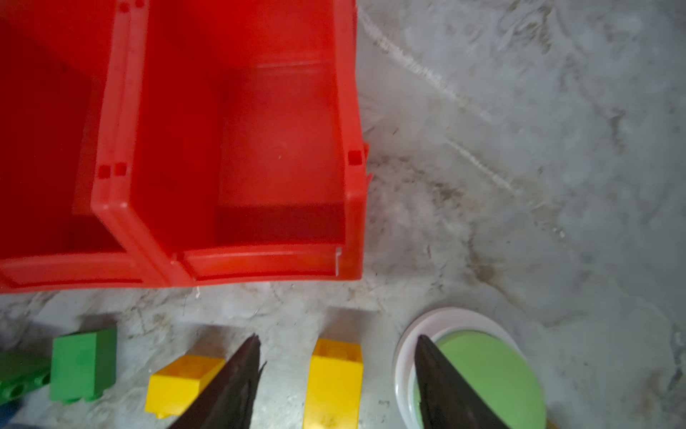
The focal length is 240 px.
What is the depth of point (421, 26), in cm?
21.0
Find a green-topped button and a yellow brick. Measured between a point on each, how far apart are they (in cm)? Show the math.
Green-topped button: at (482, 371), depth ≈ 13.6 cm
Yellow brick: at (331, 390), depth ≈ 14.3 cm
Difference in the image plane ≈ 8.7 cm
Depth difference = 14.3 − 13.6 = 0.7 cm
Straight-line distance = √(difference in the image plane² + depth difference²) = √(8.7² + 0.7²) = 8.7 cm
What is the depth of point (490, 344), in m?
0.139
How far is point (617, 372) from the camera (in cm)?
16.2
